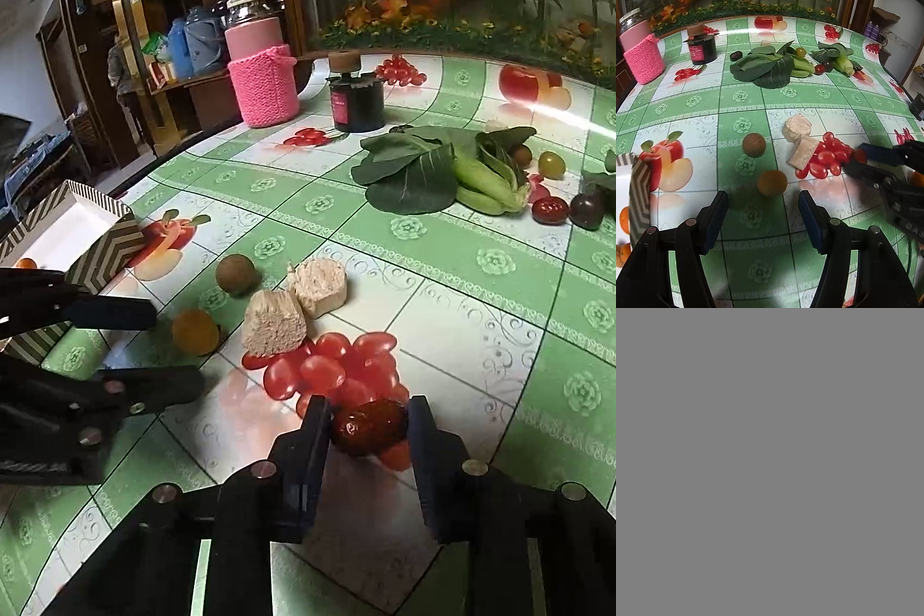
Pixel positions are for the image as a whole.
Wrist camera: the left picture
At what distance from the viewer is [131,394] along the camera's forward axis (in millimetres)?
114

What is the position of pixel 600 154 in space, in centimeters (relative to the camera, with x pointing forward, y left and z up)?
(22.4, -29.8, 17.1)

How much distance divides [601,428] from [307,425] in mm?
124

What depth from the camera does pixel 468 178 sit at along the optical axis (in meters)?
0.185

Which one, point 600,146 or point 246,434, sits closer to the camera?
point 246,434

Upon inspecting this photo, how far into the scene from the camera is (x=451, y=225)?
191 mm

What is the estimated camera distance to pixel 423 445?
0.083 metres

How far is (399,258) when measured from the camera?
0.594ft

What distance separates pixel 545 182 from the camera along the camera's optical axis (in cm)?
21.3

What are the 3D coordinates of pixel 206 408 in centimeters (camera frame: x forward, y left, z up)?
(14.7, 4.9, -4.6)

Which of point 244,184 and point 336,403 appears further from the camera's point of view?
point 244,184

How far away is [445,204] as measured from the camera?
20.4cm

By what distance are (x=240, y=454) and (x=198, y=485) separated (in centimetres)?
2.4

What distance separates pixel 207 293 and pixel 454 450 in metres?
0.163

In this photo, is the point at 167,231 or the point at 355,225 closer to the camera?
the point at 355,225

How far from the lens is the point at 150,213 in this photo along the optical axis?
0.294 meters

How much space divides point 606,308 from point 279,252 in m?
0.197
